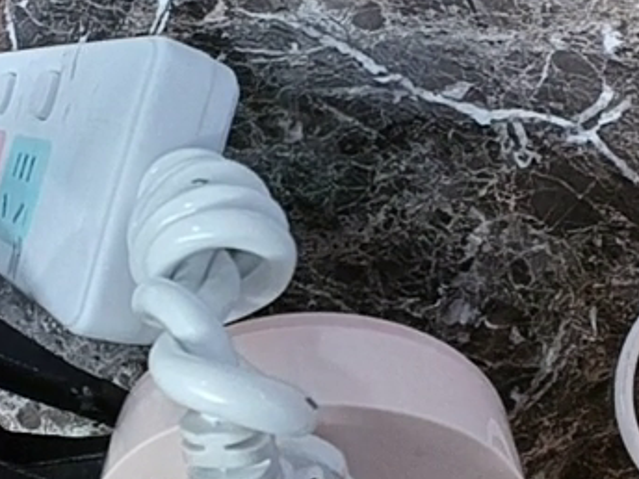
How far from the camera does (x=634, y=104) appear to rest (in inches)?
9.55

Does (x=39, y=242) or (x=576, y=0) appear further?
(x=576, y=0)

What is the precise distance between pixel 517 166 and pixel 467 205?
2.7 centimetres

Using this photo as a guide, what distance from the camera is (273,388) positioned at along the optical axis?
8.7cm

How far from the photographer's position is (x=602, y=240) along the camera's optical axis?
9.21 inches

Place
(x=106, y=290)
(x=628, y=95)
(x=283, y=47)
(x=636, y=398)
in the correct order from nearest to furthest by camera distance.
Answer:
(x=106, y=290), (x=636, y=398), (x=628, y=95), (x=283, y=47)

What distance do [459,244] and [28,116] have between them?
168 millimetres

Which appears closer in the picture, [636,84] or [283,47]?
[636,84]

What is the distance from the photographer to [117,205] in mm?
147

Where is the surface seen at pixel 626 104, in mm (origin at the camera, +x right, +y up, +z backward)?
(130, 55, -244)

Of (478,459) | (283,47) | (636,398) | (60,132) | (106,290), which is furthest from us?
(283,47)

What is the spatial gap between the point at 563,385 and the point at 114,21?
304 mm

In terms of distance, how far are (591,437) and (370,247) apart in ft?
0.382

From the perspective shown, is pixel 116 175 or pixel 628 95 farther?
pixel 628 95

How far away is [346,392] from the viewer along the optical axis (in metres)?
0.110

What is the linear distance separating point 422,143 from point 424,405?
17.2 centimetres

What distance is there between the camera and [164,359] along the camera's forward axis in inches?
3.59

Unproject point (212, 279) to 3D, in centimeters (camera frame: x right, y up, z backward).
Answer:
(-1.9, -0.7, -11.4)

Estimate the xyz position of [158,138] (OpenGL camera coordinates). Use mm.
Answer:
(-39, 25, -151)

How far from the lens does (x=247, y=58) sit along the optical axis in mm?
307

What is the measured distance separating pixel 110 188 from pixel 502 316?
0.515ft

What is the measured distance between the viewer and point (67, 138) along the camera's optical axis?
0.554ft

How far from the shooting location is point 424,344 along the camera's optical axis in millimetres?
128
